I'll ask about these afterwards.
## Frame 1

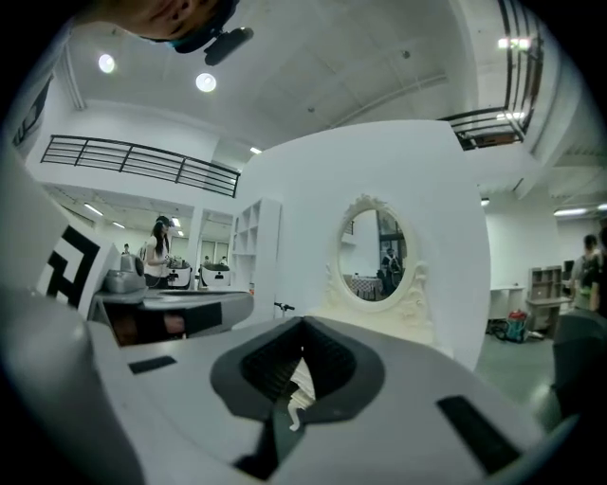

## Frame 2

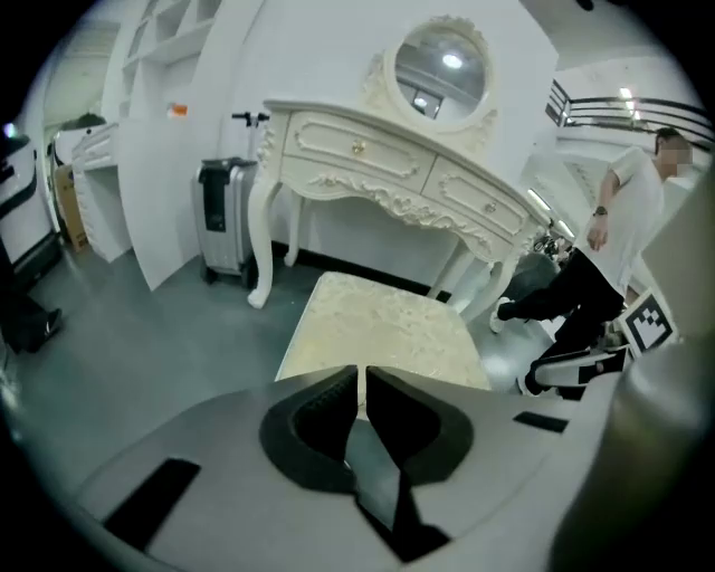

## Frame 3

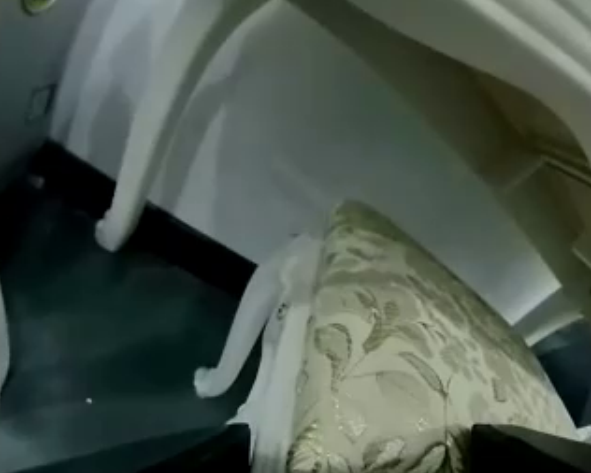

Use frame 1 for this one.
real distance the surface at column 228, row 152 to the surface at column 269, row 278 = 178.0in
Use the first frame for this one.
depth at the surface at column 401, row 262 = 26.7in
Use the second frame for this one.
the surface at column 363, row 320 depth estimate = 12.5in
